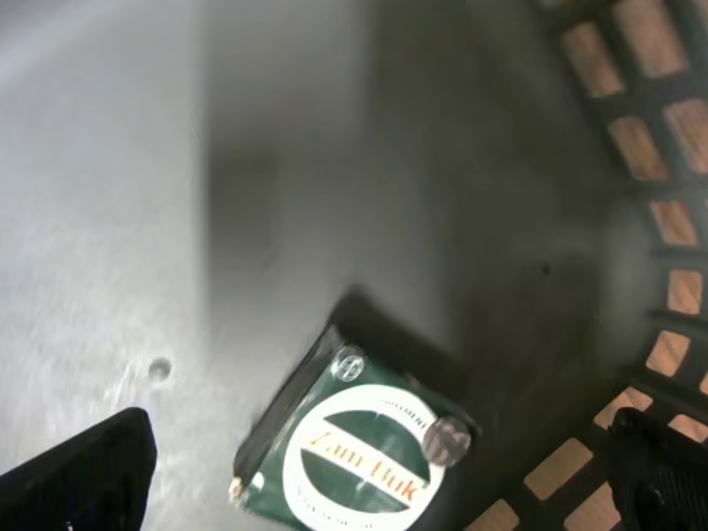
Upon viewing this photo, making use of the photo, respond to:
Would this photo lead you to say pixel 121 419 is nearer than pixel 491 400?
Yes

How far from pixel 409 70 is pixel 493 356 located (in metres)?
0.113

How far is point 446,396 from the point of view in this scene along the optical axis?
18.6cm

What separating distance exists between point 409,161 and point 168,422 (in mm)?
125

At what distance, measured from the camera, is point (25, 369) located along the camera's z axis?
15.8 centimetres

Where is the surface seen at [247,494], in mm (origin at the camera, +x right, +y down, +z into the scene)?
(-33, 72, 151)

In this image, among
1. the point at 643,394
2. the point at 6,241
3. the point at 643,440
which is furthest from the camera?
the point at 643,394

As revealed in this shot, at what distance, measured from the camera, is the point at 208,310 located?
6.55 inches

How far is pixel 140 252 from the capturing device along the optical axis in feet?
0.524

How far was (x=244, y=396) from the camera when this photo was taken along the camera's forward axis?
0.565 feet

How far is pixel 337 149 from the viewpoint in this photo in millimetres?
168

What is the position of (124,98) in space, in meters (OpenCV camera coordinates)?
(-0.072, -0.053, 0.153)

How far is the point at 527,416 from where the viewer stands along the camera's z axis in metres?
0.190

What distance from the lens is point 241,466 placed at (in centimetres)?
16.2

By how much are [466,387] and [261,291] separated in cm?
8.8

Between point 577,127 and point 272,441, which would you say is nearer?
point 272,441

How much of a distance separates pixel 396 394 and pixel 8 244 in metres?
0.131
